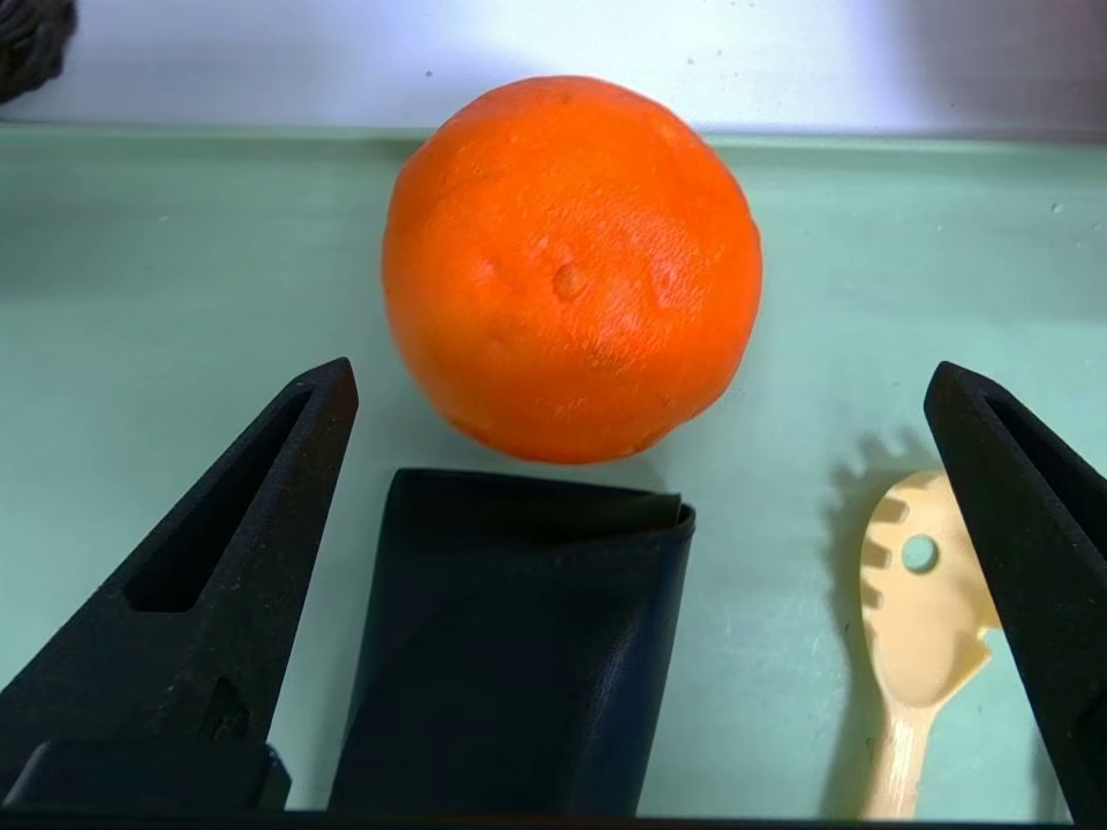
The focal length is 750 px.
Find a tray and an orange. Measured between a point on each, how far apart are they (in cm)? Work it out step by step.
Tray: at (98, 278), depth ~ 19.0 cm
Orange: at (574, 246), depth ~ 11.4 cm
Gap across the image ~ 12.2 cm
Depth gap = 19.0 - 11.4 = 7.6 cm
Straight-line distance = sqrt(gap across the image**2 + depth gap**2) = sqrt(12.2**2 + 7.6**2) = 14.4 cm
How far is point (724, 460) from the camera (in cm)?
19.1
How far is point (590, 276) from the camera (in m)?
0.114
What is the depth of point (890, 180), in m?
0.190
